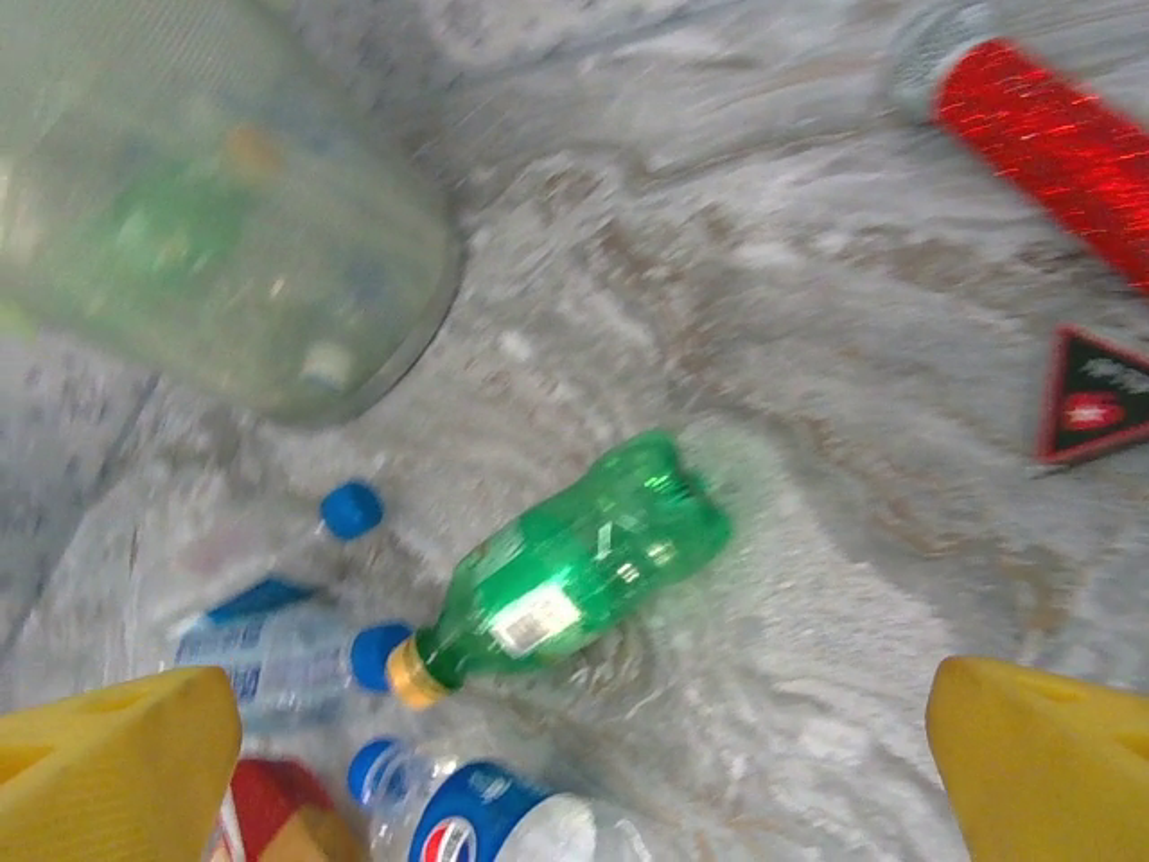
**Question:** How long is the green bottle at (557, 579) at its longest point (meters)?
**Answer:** close to 0.161 m

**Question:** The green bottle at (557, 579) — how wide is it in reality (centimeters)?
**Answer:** I'd put it at 5.7 cm.

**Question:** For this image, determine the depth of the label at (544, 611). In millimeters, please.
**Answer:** 271 mm, roughly.

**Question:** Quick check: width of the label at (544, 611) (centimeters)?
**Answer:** I'd say 2.0 cm.

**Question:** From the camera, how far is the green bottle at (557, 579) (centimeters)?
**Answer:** The camera is 26.9 cm from the green bottle at (557, 579).

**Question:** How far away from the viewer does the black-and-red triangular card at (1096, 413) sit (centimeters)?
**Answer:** Roughly 24.3 cm.

